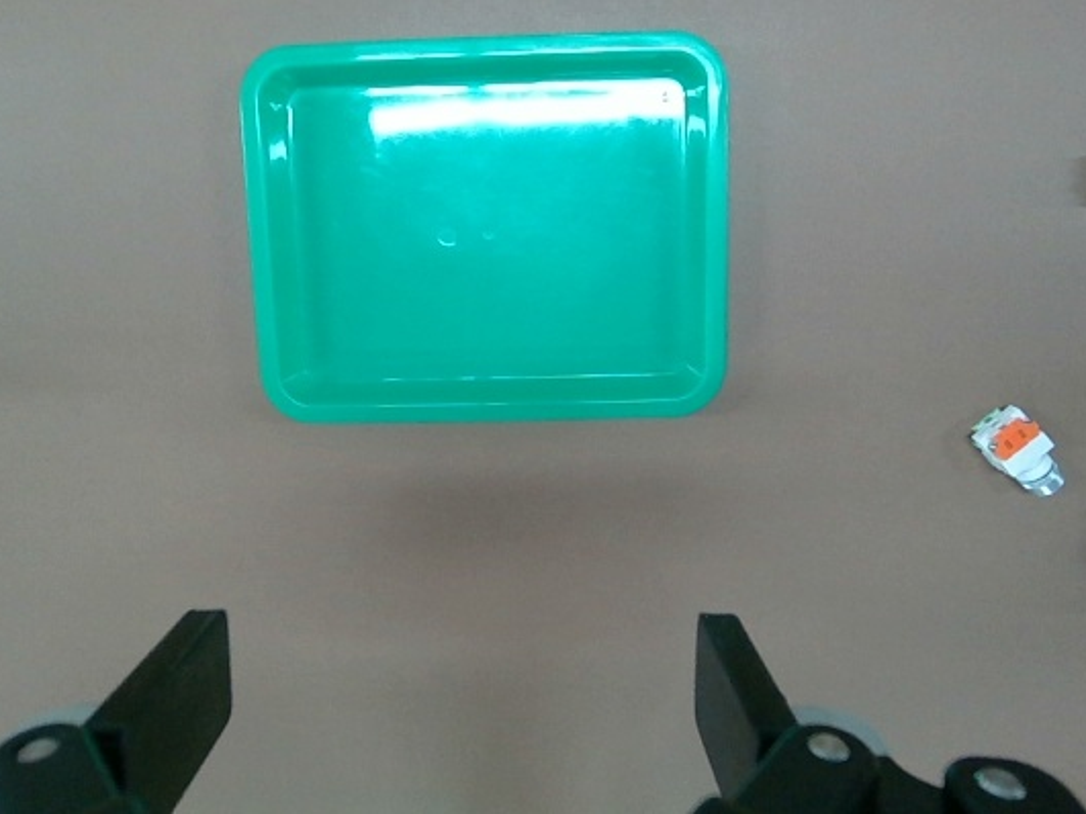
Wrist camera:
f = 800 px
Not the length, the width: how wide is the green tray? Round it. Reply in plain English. About 13 in, judging by the image.
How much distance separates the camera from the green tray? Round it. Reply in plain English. It's 23 in away.
